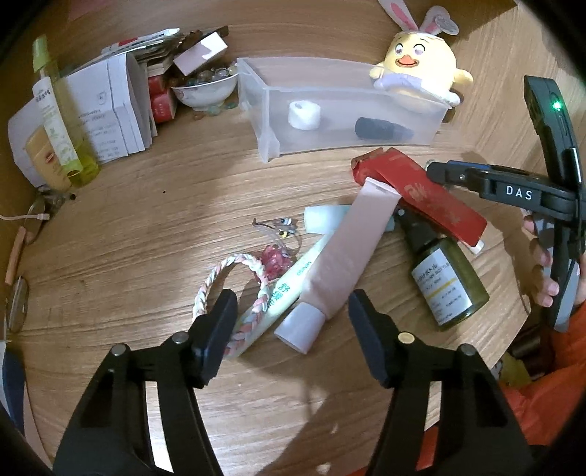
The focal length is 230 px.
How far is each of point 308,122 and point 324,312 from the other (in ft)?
0.550

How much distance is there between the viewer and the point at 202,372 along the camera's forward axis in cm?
6.1

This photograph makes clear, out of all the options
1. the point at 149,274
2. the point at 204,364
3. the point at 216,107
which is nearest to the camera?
the point at 204,364

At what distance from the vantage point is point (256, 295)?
0.449ft

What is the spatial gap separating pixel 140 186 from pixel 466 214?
0.306 metres

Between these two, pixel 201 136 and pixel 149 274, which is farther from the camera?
pixel 201 136

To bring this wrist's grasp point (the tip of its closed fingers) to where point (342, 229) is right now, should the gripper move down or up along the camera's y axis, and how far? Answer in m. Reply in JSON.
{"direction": "up", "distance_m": 0.040}

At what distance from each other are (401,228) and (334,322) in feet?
0.331

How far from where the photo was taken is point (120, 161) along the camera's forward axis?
214 mm

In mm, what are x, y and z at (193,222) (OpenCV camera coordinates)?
(-79, -11, 167)

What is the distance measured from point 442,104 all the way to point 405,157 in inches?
5.06

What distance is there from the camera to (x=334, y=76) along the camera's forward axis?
29.3cm

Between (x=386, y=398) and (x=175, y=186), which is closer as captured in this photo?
(x=386, y=398)

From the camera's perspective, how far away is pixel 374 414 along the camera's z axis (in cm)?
9.5

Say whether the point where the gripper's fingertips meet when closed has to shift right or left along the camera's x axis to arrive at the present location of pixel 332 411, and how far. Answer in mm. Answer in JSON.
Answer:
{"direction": "right", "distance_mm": 23}

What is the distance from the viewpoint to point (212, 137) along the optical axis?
9.44 inches

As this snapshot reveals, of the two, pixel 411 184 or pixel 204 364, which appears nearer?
pixel 204 364

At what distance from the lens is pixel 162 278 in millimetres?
138

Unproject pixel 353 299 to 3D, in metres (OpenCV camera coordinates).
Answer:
(0.029, 0.030, 0.103)

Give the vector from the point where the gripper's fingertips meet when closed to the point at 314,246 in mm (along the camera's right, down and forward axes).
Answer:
(14, -28, 13)

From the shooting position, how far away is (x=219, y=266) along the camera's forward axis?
0.467 feet

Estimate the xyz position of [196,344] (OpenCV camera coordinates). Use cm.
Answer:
(-3.5, 3.9, 7.0)

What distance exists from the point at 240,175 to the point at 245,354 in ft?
0.500

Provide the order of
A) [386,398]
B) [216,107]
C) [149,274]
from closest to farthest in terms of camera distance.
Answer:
[386,398]
[149,274]
[216,107]

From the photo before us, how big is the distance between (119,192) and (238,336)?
201 mm

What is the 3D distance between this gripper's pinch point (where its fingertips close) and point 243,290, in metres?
0.032

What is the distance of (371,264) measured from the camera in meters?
0.155
